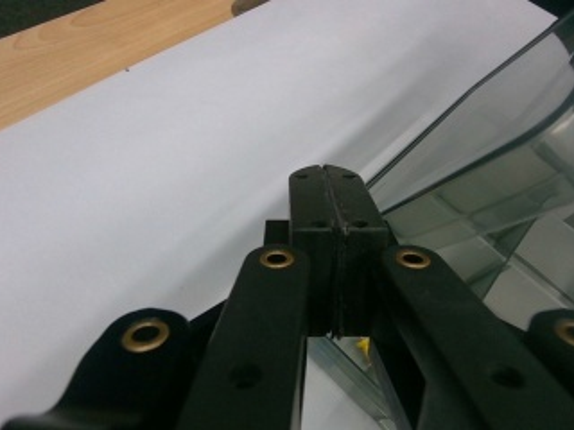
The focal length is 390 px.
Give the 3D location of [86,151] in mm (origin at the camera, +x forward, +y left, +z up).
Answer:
(236, 120, 38)

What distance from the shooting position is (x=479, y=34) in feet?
1.264

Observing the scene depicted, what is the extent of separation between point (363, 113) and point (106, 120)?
0.587 feet

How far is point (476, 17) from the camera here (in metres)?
0.403

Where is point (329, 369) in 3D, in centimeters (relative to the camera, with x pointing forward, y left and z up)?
(19.4, -2.1, -7.7)

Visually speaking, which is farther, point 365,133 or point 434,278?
point 365,133

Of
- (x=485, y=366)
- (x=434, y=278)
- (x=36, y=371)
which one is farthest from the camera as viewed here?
(x=36, y=371)

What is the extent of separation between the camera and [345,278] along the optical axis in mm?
87

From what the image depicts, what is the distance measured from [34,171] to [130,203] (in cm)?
5.8

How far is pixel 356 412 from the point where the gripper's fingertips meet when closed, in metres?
0.123

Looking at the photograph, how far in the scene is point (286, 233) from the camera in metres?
0.097

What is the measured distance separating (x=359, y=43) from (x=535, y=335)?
0.328m

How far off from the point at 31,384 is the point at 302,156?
7.47 inches

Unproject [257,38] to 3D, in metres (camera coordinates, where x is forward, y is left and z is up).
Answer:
(0.316, 0.024, 0.144)

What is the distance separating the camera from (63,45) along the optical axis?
30.1 cm

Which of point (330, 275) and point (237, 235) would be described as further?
point (237, 235)

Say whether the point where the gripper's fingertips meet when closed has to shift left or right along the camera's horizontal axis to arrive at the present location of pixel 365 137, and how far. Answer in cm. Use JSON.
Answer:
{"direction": "right", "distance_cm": 4.5}

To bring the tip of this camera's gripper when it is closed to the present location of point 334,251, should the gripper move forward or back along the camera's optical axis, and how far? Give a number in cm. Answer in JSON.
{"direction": "back", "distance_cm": 2.4}

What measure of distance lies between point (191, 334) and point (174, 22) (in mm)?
340

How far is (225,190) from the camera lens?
23.8cm

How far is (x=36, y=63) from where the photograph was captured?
0.944ft

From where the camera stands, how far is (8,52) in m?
0.288

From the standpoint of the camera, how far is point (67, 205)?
0.711 ft

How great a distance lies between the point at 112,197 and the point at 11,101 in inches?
4.70

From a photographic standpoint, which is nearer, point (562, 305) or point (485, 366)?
point (485, 366)

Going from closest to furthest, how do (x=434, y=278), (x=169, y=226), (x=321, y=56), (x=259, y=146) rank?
(x=434, y=278) < (x=169, y=226) < (x=259, y=146) < (x=321, y=56)

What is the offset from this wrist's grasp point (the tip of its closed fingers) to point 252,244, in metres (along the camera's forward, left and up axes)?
(0.112, 0.032, -0.015)
